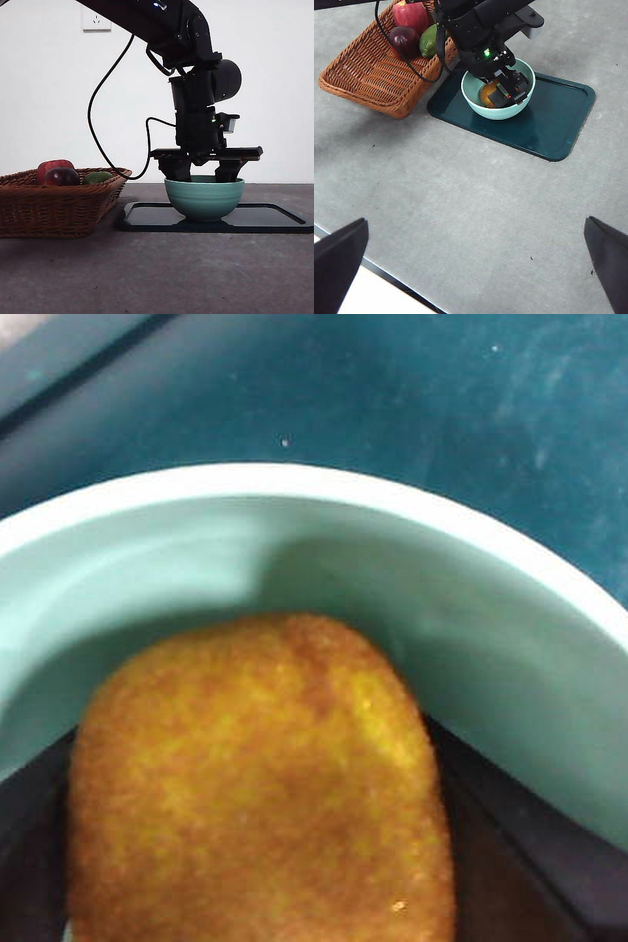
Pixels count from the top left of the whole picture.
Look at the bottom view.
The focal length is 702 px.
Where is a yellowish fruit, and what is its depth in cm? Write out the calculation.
Location: (261, 787)
Edges: (69, 778), (438, 778)
Size in the image = 438 − 69 = 369 px
Actual size ≈ 5.2 cm
Distance = focal length × actual size ÷ size in the image = 702 × 5.2 ÷ 369 = 9.9 cm
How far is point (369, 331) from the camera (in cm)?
13.5
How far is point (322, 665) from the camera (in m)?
0.100
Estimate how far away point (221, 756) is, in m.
0.094
